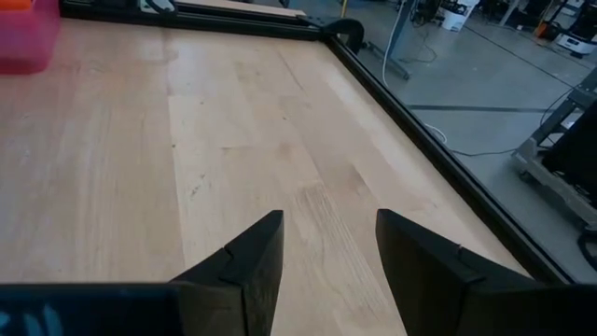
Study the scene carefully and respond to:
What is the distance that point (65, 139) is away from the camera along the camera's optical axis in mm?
272

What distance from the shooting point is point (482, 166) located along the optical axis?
2.038m

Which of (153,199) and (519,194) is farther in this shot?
(519,194)

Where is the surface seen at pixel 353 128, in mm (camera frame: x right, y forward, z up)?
(70, 401, 56)

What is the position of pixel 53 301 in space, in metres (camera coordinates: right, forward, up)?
(-0.029, 0.036, -0.015)

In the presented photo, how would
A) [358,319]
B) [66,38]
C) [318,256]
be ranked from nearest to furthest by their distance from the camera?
[358,319], [318,256], [66,38]

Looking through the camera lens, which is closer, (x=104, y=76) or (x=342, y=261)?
(x=342, y=261)

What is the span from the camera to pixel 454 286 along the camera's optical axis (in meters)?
0.061

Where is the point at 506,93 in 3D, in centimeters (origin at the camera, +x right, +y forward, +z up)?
(215.3, 314.5, 80.4)

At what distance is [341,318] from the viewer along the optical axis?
0.698 feet

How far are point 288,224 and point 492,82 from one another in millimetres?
3874

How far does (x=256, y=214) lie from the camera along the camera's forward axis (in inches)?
10.30

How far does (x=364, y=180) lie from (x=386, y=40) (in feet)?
11.038

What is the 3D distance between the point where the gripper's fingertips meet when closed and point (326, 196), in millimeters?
189

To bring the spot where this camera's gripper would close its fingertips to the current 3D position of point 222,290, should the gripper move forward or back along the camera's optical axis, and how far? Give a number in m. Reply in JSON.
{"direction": "back", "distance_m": 0.061}

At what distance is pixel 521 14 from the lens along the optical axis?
16.527ft

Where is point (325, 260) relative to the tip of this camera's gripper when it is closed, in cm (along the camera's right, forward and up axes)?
(1.0, 13.5, -5.4)

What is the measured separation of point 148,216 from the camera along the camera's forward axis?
0.236 metres

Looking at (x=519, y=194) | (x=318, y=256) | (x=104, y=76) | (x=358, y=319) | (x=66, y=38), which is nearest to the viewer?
(x=358, y=319)

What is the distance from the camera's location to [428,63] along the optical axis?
10.843ft

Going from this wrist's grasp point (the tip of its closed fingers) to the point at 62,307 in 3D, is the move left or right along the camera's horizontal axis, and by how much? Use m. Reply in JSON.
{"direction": "left", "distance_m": 0.039}

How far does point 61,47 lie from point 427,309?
0.486 metres

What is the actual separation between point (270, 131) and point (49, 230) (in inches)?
8.64

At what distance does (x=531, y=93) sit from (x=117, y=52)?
4.085m

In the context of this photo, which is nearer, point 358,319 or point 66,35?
point 358,319

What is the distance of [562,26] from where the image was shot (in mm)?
4593

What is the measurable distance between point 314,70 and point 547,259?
1.284ft
